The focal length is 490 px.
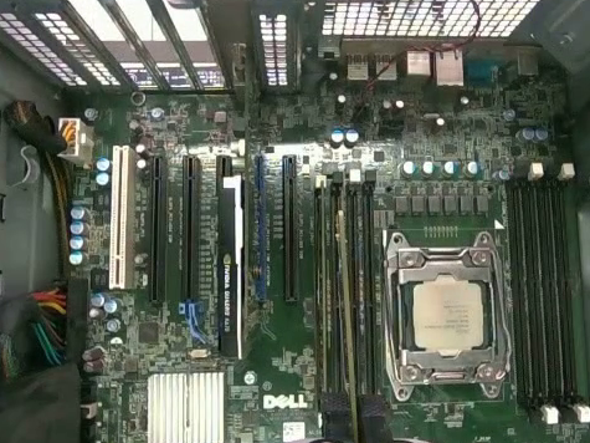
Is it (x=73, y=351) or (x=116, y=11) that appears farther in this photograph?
(x=73, y=351)

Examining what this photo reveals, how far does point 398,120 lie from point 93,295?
8.55 inches

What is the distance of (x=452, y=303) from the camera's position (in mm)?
297

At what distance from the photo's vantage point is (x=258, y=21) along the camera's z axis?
0.760ft

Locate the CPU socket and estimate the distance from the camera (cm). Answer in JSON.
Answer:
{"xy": [447, 314], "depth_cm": 29.6}

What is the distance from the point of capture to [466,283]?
299mm

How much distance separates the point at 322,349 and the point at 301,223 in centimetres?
7.8

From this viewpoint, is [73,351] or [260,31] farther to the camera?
[73,351]

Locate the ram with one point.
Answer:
[349,296]

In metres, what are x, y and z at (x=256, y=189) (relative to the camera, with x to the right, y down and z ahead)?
(-0.021, -0.018, 0.281)

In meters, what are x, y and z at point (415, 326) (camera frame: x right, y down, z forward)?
(0.073, 0.064, 0.295)

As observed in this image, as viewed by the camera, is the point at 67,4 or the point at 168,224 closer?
the point at 67,4

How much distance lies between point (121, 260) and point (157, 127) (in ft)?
0.288

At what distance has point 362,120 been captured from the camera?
318 millimetres

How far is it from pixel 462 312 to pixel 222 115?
19.5cm

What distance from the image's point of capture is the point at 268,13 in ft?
0.737

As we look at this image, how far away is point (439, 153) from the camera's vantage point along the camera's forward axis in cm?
31.6

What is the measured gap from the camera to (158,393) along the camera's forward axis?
289mm

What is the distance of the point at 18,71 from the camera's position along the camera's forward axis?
0.880ft
